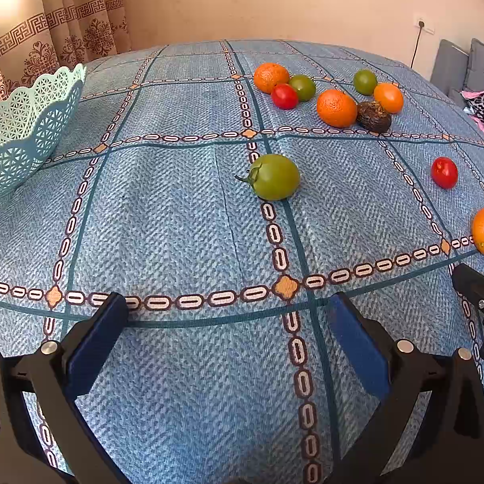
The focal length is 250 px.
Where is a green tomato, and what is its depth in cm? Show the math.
Pixel: (273, 176)
Opposite edges: (256, 160), (286, 197)
Apparent size = sqrt((286 - 256)**2 + (197 - 160)**2) = 48 px
Real size ~ 2.7 cm
Distance = focal length * real size / apparent size = 250 * 2.7 / 48 = 14.1 cm
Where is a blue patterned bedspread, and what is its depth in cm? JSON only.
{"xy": [227, 376], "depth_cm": 9.3}
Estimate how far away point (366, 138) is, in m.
0.188
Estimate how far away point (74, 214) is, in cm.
14.2
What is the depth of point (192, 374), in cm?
9.3
